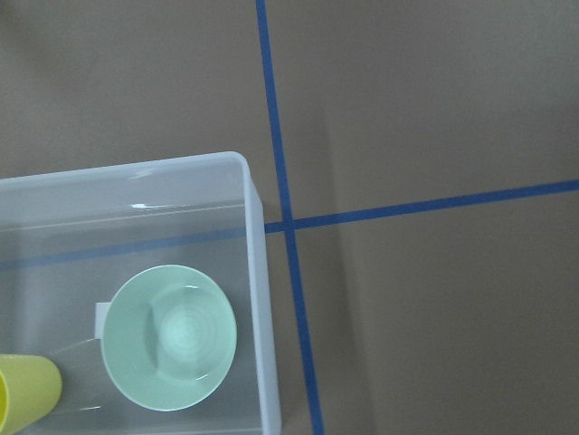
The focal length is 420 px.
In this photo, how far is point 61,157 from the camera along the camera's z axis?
0.451 meters

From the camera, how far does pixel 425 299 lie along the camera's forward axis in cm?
37.6

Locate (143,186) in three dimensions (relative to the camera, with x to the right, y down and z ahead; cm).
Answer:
(-12.9, -3.0, 37.0)

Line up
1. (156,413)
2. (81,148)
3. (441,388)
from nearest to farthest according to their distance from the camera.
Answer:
1. (441,388)
2. (156,413)
3. (81,148)

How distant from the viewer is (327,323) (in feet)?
1.255

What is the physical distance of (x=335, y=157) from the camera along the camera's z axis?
413 mm

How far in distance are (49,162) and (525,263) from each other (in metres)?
0.484

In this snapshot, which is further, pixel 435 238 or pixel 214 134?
pixel 214 134

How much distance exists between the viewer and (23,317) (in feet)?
1.379

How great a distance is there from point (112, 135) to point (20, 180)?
0.426 ft

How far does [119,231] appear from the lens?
16.76 inches

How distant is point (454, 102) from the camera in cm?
40.9

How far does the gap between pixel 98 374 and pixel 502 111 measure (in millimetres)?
461

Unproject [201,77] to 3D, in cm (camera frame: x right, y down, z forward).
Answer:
(-9.5, -15.2, 44.9)

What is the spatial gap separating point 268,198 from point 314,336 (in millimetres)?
137

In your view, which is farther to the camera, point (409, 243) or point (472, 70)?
point (472, 70)

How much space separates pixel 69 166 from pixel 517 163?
450 mm

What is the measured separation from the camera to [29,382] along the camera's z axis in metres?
0.353

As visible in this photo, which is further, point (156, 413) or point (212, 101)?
point (212, 101)

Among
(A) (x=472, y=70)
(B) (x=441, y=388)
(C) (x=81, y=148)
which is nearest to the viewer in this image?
(B) (x=441, y=388)

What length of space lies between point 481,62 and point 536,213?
6.15 inches

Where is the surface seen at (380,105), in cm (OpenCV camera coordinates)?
(9.0, -11.3, 41.8)

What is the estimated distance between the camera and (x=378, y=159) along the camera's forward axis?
0.407 metres
